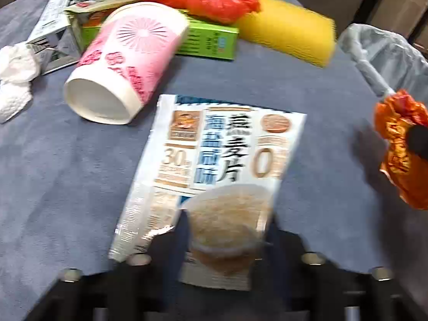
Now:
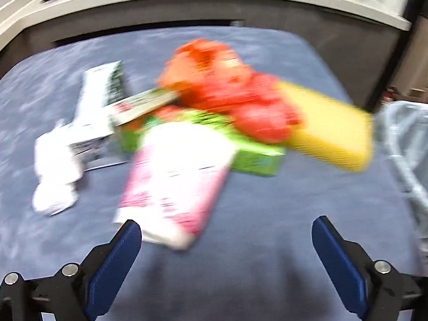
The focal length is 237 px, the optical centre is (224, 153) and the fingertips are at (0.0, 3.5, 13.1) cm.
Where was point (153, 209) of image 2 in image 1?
[100, 63]
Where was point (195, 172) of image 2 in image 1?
[146, 34]
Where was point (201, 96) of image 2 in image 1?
out of view
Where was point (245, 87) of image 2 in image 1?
out of view
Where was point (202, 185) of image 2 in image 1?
[152, 45]
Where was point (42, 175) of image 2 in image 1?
[0, 80]
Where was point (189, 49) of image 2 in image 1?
out of view
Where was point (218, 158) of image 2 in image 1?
[171, 25]
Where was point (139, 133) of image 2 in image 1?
[96, 28]
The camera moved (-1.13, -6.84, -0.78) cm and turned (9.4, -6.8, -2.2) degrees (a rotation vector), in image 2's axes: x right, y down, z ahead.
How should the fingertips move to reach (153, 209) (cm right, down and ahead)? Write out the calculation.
Same point in image 1: (100, 63)
Lens distortion: too large to triangulate
Depth by eye ≈ 13.8 cm
Right of the camera ≈ -4.4 cm
Down from the camera ≈ 3.5 cm
From the fingertips = (right, down, depth) - fingertips = (-4.4, 3.5, 13.8) - (0.0, 3.5, 13.1) = (-4.4, 0.0, 0.7) cm
If I closed now, would that point be between the fingertips? maybe
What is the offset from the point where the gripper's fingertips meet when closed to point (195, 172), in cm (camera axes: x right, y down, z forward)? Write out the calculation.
Same point in image 1: (146, 34)
Lens distortion: too large to triangulate
Depth by eye ≈ 15.9 cm
Right of the camera = (x - centre x) · depth / focal length = (195 - 224) · 15.9 / 237 = -1.9 cm
Down from the camera = (y - centre y) · depth / focal length = (172 - 153) · 15.9 / 237 = 1.3 cm
From the fingertips = (right, down, depth) - fingertips = (-1.9, 1.3, 15.9) - (0.0, 3.5, 13.1) = (-1.9, -2.2, 2.8) cm
If I closed now, would that point be between the fingertips? no
